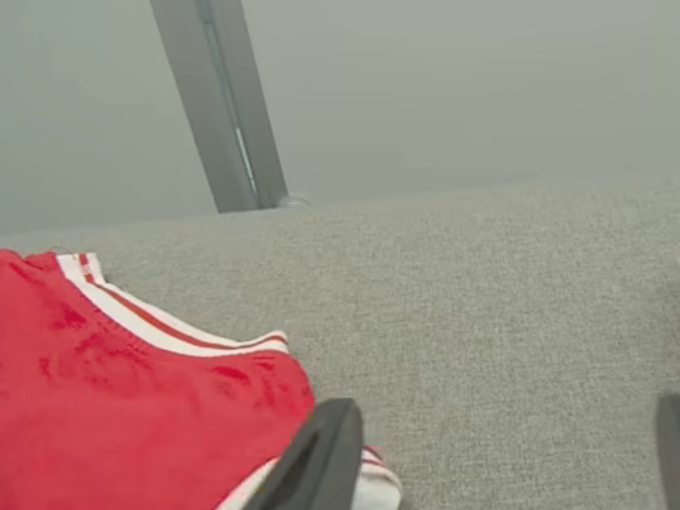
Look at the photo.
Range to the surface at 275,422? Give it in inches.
9.4
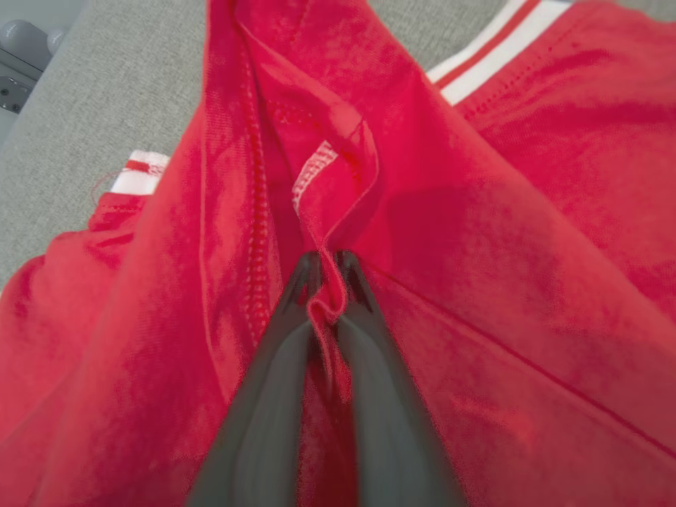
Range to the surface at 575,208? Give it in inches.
3.7
